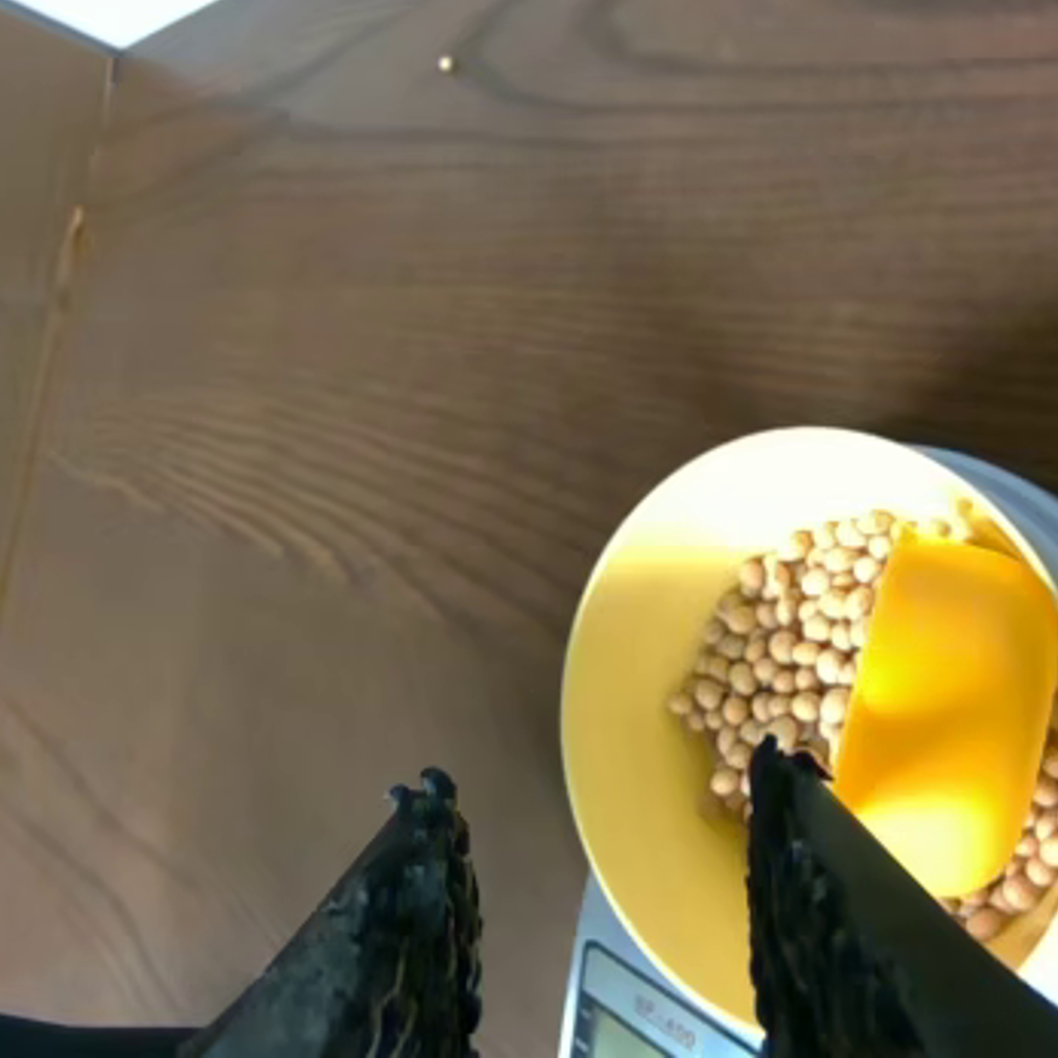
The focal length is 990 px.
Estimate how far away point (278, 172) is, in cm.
57.3
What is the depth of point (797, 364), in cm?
30.2
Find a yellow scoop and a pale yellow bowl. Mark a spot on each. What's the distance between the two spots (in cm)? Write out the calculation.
Yellow scoop: at (937, 757), depth ≈ 18.0 cm
Pale yellow bowl: at (788, 480), depth ≈ 21.4 cm
Offset across the image ≈ 5.5 cm
Depth offset = 21.4 - 18.0 = 3.4 cm
Total distance = √(offset across the image² + depth offset²) = √(5.5² + 3.4²) = 6.5 cm
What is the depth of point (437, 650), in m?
0.406
